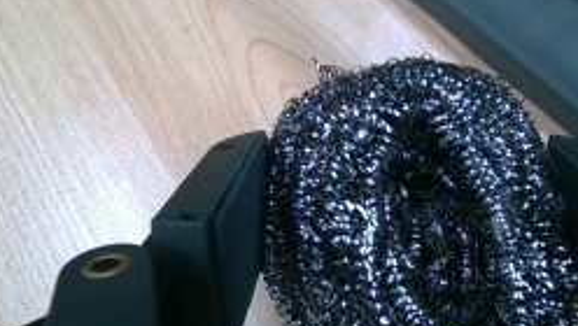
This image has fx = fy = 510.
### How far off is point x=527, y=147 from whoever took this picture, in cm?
I'd estimate 8.6 cm.

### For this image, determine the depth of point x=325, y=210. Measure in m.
Roughly 0.084 m from the viewpoint.

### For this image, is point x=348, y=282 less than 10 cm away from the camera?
Yes

